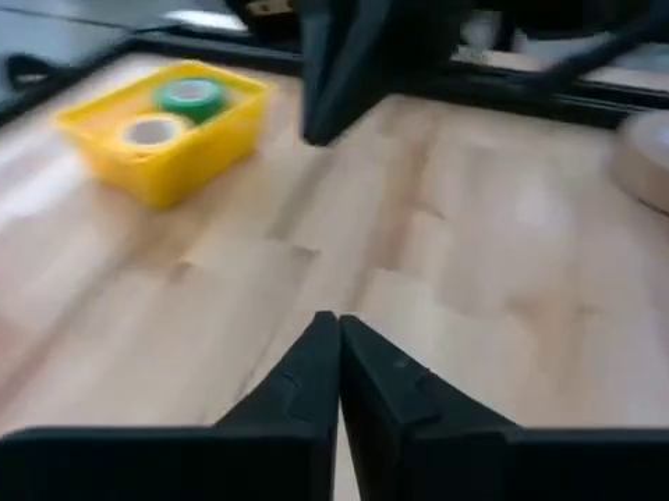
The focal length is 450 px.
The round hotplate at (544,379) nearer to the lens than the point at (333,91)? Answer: This image doesn't seem to have a round hotplate in it.
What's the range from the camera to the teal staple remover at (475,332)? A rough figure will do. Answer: I don't see the teal staple remover anywhere in the frame.
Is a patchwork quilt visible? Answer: Nope
